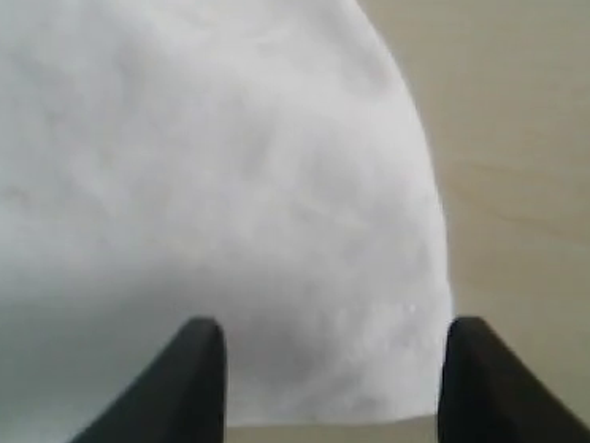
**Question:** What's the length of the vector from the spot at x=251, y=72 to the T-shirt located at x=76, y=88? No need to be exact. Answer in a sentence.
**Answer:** Measured in 3D, the distance from the spot at x=251, y=72 to the T-shirt located at x=76, y=88 is 4 cm.

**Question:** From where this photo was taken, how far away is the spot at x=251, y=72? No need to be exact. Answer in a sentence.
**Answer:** In this image, the depth of the spot at x=251, y=72 is roughly 15 cm.

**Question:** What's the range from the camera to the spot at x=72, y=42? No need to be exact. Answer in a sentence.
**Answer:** From the lens, the spot at x=72, y=42 is about 15 cm away.

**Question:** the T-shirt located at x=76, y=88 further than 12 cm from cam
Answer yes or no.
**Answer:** yes

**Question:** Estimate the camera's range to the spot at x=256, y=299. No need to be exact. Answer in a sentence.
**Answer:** The z-distance from the camera to the spot at x=256, y=299 is 15 cm.

